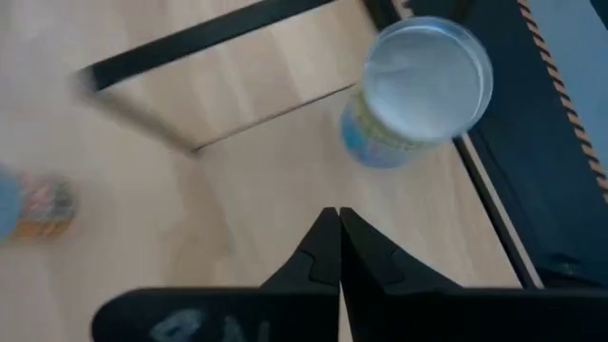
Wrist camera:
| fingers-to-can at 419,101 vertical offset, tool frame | Up: 1.3 inches. |
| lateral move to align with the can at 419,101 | Right: 1.9 inches. |
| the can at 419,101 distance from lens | 6.3 inches. |
